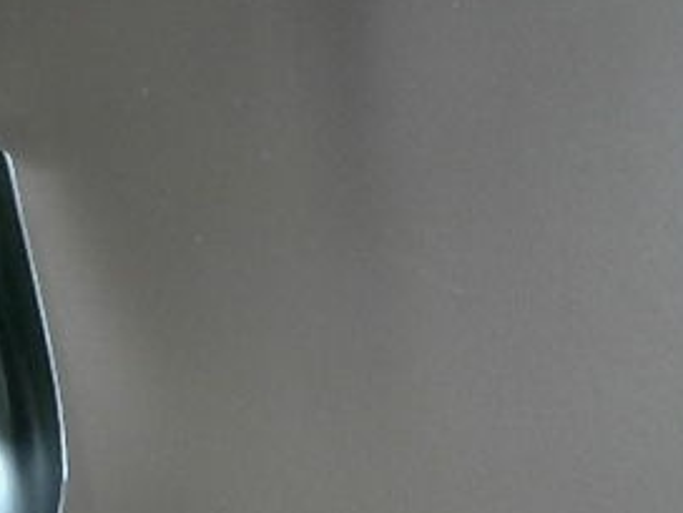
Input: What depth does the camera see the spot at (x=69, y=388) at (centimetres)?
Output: 32.0 cm
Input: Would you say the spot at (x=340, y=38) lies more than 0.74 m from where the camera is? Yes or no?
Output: no
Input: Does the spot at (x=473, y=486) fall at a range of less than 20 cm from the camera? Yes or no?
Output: no
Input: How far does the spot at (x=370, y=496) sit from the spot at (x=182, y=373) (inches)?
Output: 2.5 in
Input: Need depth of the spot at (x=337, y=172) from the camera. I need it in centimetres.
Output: 32.5 cm
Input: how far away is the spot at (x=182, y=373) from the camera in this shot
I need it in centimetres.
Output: 32.1 cm
